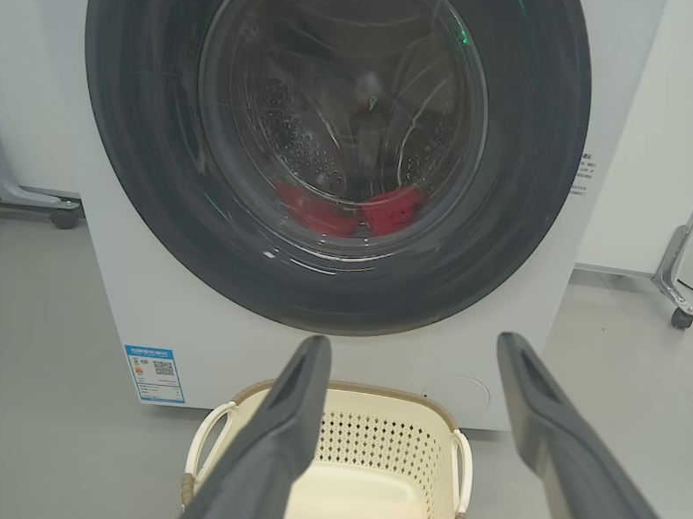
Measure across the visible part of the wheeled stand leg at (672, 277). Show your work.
Real span: about 22.7 cm
Edge pixels: (669, 243), (678, 328)
Apparent span = sqrt((678 - 669)^2 + (328 - 243)^2) = 85 px
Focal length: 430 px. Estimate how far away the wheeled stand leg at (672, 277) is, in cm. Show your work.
Distance = focal length * real span / apparent span = 430 * 22.7 / 85 = 114.8 cm
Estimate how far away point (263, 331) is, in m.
0.527
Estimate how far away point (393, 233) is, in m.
0.498
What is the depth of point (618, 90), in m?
0.400
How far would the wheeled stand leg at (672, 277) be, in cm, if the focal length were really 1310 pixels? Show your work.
Distance = focal length * real span / apparent span = 1310 * 22.7 / 85 = 349.8 cm
